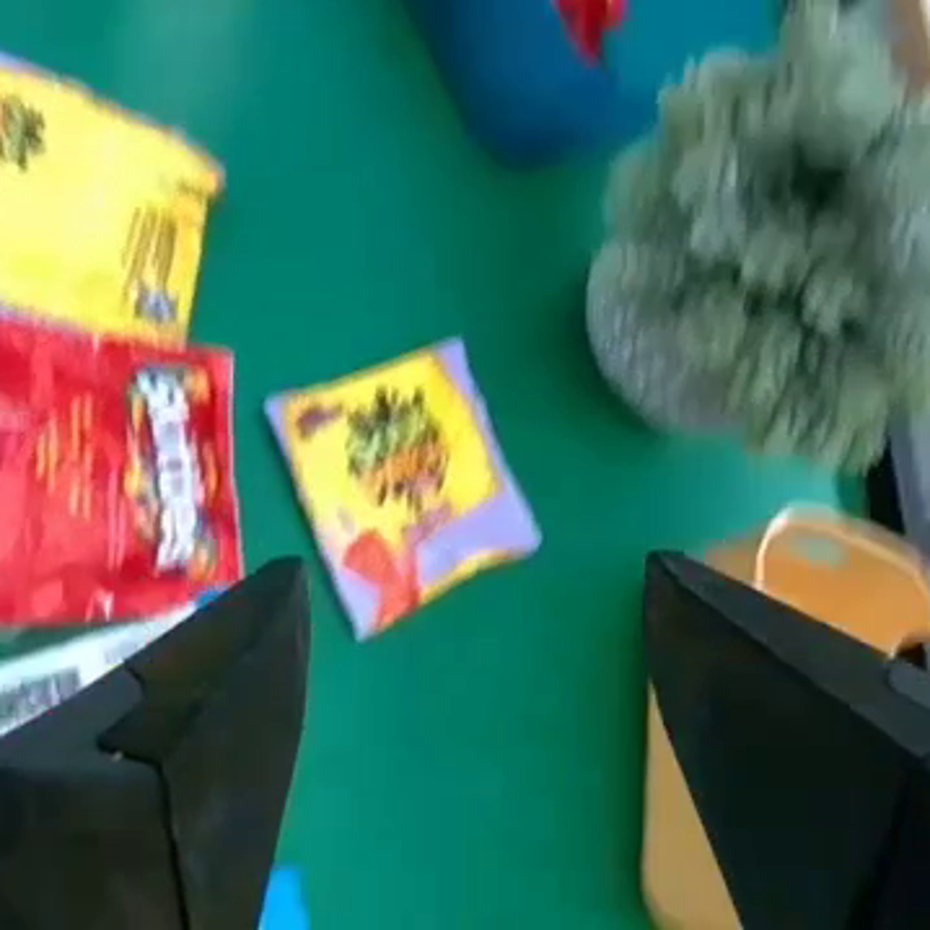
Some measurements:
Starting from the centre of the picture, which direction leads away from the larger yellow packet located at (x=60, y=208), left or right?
right
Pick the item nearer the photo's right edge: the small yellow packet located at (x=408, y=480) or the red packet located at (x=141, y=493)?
the small yellow packet
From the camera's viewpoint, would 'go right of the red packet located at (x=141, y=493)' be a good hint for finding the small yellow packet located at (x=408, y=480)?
yes
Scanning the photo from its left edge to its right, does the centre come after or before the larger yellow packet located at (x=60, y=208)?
after
